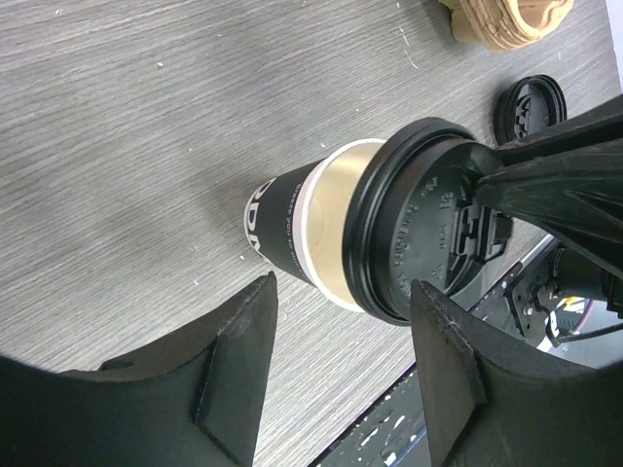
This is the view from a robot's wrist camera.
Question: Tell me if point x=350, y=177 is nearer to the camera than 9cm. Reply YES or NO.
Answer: NO

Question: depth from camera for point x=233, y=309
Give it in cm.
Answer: About 11.2cm from the camera.

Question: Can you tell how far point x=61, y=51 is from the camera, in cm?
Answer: About 24.0cm from the camera.

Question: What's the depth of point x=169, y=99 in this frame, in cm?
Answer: Roughly 26.8cm.

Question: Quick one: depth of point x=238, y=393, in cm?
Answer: 10.0cm from the camera.

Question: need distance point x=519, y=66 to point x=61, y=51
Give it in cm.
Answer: They're about 42.1cm apart.

